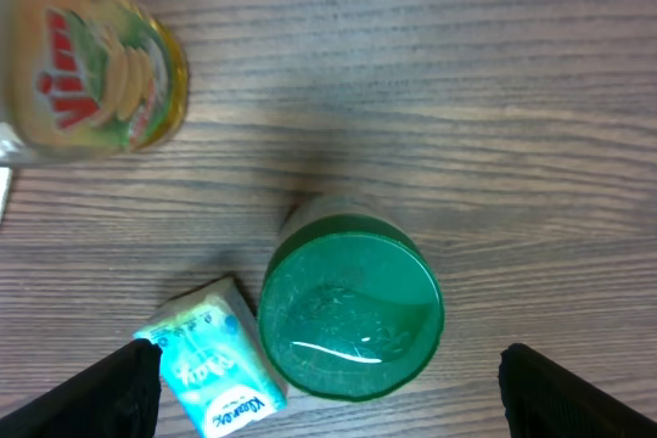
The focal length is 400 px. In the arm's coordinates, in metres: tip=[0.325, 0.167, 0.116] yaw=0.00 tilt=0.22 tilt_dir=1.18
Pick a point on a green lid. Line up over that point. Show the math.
Green lid: pixel (352, 303)
Spot straight below the gripper: (331, 302)
Gap right in the picture ≈ 0.006 m
Gap up in the picture ≈ 0.000 m
Picture right, in the arm's axes = (cos(yaw), sin(yaw)) = (cos(0.00), sin(0.00)) = (1.000, 0.000)
Picture up, in the arm's axes = (-sin(yaw), cos(yaw)) = (0.000, 1.000)
Move = gap right × picture right + gap up × picture up = 0.006 × (1.000, 0.000) + 0.000 × (0.000, 1.000) = (0.006, 0.000) m
Target = tip + move = (0.325, 0.167) + (0.006, 0.000) = (0.331, 0.167) m
Distance to move = √(0.006² + 0.000²) = 0.006 m
Already lined up (within 0.02 m)? 0.006 < 0.02, so yes
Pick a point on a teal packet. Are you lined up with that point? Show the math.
Teal packet: pixel (228, 387)
Spot straight below the gripper: (331, 302)
Gap right in the picture ≈ -0.050 m
Gap up in the picture ≈ -0.075 m
Picture right, in the arm's axes = (cos(yaw), sin(yaw)) = (cos(0.00), sin(0.00)) = (1.000, 0.000)
Picture up, in the arm's axes = (-sin(yaw), cos(yaw)) = (0.000, 1.000)
Move = gap right × picture right + gap up × picture up = -0.050 × (1.000, 0.000) + (-0.075) × (0.000, 1.000) = (-0.050, -0.075) m
Target = tip + move = (0.325, 0.167) + (-0.050, -0.075) = (0.275, 0.092) m
Distance to move = √((-0.050)² + (-0.075)²) = 0.090 m
Lined up (within 0.02 m)? 0.090 ≥ 0.02, so no
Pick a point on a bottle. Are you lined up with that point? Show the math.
Bottle: pixel (71, 74)
Spot straight below the gripper: (331, 302)
Gap right in the picture ≈ -0.070 m
Gap up in the picture ≈ 0.069 m
Picture right, in the arm's axes = (cos(yaw), sin(yaw)) = (cos(0.00), sin(0.00)) = (1.000, 0.000)
Picture up, in the arm's axes = (-sin(yaw), cos(yaw)) = (0.000, 1.000)
Move = gap right × picture right + gap up × picture up = -0.070 × (1.000, 0.000) + 0.069 × (0.000, 1.000) = (-0.070, 0.069) m
Target = tip + move = (0.325, 0.167) + (-0.070, 0.069) = (0.255, 0.236) m
Distance to move = √((-0.070)² + 0.069²) = 0.098 m
Lined up (within 0.02 m)? 0.098 ≥ 0.02, so no
